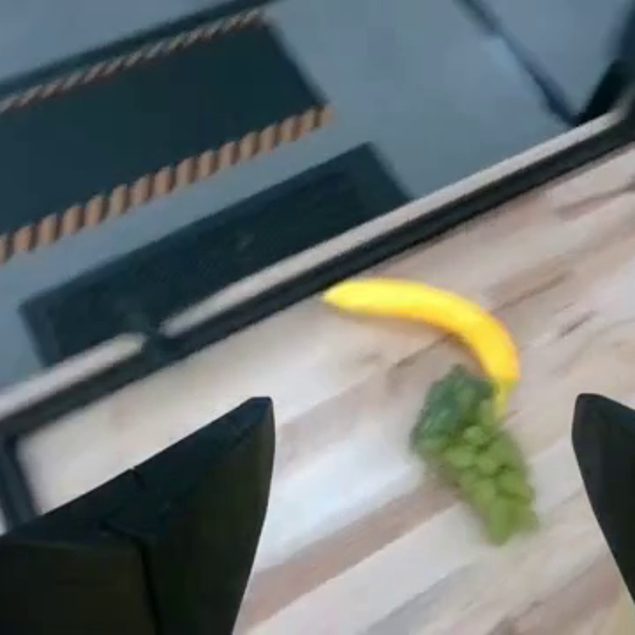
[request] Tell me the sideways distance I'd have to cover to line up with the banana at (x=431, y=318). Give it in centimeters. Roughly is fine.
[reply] Right 4 centimeters
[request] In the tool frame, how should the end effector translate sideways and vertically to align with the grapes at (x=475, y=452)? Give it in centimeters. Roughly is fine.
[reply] Right 7 centimeters, down 20 centimeters
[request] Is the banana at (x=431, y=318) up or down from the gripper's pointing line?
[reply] Down
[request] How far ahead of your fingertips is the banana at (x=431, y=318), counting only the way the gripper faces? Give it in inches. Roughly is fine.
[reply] About 16 inches
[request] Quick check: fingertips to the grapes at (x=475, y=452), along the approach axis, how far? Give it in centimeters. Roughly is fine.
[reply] About 30 centimeters
